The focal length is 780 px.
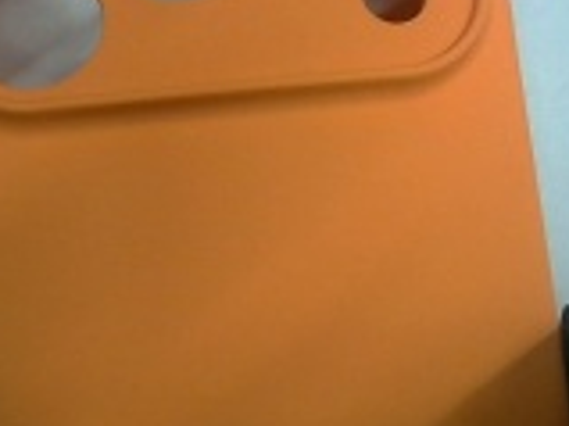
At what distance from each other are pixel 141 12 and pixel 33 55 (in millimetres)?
17

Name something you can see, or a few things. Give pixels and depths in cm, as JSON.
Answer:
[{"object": "orange phone case", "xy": [241, 338], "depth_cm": 8.1}]

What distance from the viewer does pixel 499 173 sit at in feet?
0.292

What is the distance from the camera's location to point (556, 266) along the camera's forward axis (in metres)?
0.111

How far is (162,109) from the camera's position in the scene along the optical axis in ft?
0.280

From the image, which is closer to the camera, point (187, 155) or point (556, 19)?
point (187, 155)

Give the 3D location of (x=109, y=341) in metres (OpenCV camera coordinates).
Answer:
(-0.018, 0.014, 0.079)

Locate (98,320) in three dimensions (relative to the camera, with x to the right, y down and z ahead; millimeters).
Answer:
(-20, 11, 80)

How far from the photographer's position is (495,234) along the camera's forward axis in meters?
0.088

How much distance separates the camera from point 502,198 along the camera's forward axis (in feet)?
0.291

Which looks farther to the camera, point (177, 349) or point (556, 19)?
point (556, 19)

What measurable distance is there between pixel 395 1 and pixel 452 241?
30mm

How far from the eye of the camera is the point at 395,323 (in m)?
0.084

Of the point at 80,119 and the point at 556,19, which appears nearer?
the point at 80,119

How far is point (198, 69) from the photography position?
0.086 metres

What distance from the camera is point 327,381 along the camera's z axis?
0.267 ft

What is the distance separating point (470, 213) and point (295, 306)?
0.071ft

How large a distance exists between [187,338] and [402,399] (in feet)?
0.077
